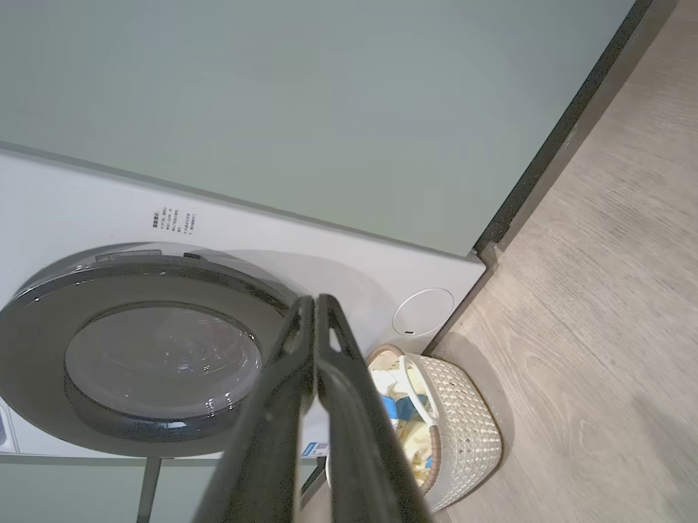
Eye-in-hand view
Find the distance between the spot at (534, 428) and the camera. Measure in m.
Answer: It's about 0.504 meters away.
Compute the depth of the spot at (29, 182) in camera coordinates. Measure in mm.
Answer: The spot at (29, 182) sits about 333 millimeters away.
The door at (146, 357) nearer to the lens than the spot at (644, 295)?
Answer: No.
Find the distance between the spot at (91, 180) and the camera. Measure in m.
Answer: I'd estimate 0.351 meters.
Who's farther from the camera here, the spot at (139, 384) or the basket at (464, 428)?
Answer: The spot at (139, 384) is farther.
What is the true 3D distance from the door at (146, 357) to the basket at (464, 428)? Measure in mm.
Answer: 493 millimeters
